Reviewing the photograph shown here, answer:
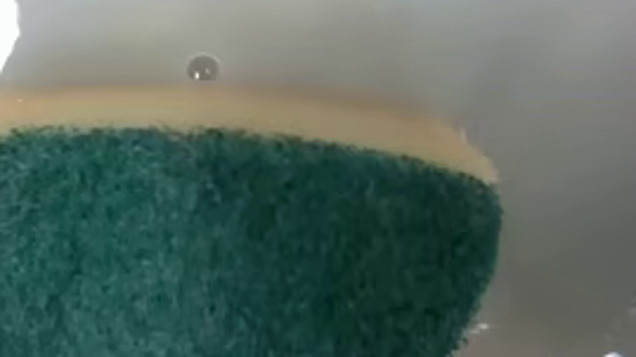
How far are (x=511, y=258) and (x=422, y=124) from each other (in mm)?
22

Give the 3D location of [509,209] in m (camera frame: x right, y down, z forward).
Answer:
(0.025, 0.004, 0.104)

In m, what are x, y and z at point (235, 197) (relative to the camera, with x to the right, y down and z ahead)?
(-0.008, 0.002, 0.071)

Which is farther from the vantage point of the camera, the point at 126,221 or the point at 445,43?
the point at 445,43

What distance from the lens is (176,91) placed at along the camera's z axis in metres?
0.096

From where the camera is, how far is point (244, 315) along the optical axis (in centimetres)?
7.2

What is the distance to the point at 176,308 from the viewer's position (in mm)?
71

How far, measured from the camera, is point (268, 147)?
71 millimetres

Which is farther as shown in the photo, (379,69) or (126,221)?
(379,69)

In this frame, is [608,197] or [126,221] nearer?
[126,221]

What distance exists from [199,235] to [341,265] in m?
0.014

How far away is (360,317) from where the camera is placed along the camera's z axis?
7.6 cm

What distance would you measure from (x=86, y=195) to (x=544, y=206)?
0.201 ft

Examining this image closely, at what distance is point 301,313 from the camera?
0.242 ft

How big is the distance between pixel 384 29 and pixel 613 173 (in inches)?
1.39

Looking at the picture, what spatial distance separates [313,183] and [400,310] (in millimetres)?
16

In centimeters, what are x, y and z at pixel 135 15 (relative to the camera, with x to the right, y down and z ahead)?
(-2.3, -2.0, 9.5)

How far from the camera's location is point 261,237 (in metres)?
0.072

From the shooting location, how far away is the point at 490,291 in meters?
0.105

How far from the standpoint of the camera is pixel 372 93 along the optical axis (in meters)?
0.100
